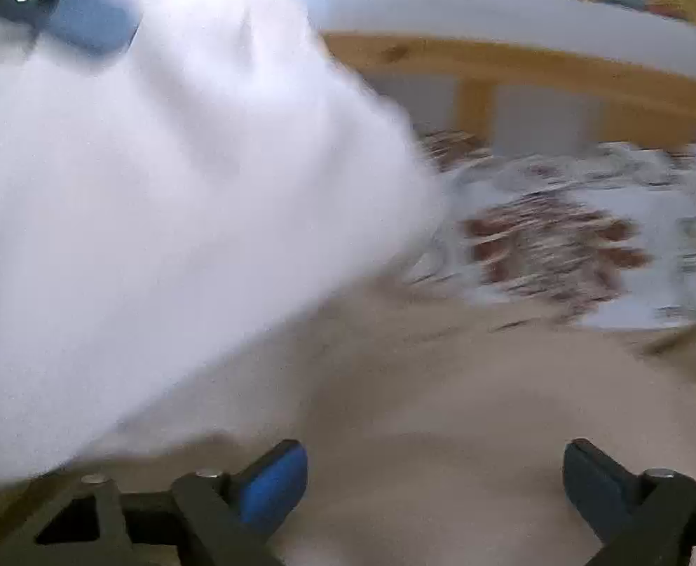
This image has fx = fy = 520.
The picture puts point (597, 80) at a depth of 22.4 inches.
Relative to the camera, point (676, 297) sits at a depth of 13.6 inches.
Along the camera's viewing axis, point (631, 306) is 13.8 inches out.
